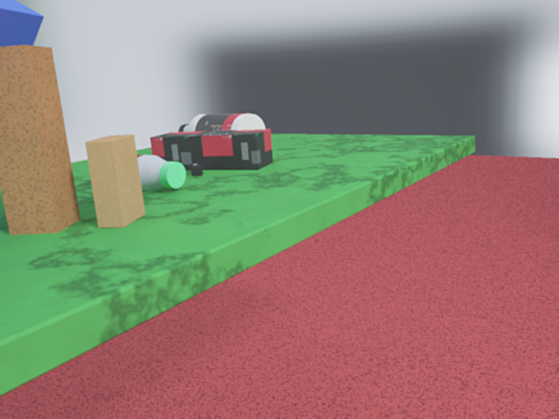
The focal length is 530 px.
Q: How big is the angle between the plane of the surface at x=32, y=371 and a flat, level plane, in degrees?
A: 89
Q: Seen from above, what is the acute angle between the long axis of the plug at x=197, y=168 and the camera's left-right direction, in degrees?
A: 77
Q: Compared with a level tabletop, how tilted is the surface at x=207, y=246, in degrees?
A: 2
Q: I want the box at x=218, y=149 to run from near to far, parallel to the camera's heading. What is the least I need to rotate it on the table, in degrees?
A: 70
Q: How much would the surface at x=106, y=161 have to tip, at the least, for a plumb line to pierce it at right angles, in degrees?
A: 90
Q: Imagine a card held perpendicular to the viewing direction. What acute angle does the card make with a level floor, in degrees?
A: 76
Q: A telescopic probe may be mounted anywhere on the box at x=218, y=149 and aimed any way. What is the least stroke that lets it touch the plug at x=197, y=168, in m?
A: 0.01
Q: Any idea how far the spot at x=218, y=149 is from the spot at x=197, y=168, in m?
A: 0.05
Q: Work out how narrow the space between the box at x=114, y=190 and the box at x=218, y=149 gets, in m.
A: 0.24
